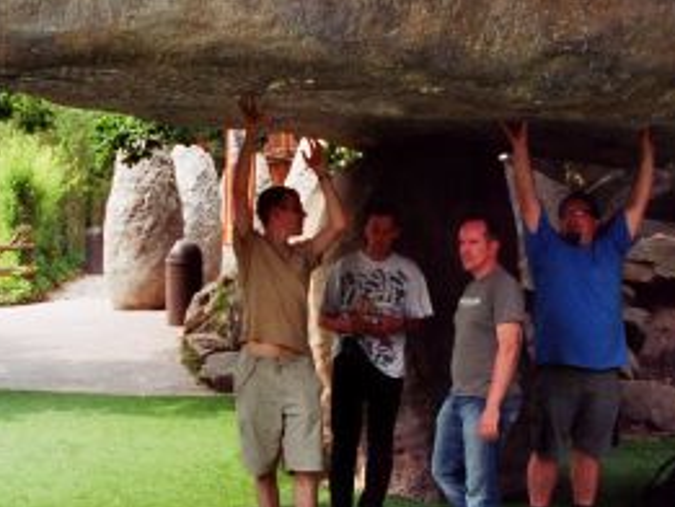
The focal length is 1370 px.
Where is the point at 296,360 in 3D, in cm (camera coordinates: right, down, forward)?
(-18, 46, 587)

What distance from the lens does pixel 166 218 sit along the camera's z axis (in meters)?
19.2

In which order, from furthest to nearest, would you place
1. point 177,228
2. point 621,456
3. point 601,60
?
1. point 177,228
2. point 621,456
3. point 601,60

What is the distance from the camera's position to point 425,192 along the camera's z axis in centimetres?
762

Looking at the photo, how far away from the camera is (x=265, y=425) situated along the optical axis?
19.1 ft

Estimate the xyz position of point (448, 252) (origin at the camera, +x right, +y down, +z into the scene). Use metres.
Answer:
(0.61, -0.01, 7.60)

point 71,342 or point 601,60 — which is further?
point 71,342

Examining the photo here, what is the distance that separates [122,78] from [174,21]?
19.8 inches

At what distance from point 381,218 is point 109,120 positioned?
470 cm

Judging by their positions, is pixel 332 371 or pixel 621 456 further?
pixel 621 456

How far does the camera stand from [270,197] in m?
5.95

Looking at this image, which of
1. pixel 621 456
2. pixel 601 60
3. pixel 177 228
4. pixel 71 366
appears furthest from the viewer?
pixel 177 228

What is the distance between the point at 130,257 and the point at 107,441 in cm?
982

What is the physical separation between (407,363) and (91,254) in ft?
58.3

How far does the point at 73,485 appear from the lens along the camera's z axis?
8056 millimetres

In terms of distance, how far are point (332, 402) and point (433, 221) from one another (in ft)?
4.30

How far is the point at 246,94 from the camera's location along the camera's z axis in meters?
5.55

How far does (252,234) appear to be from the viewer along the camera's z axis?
579 centimetres

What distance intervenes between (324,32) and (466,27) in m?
0.54

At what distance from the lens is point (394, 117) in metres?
6.28

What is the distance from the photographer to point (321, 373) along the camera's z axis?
7.93 meters

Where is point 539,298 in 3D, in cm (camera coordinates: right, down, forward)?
(95, 21, 652)

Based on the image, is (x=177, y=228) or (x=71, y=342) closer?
(x=71, y=342)
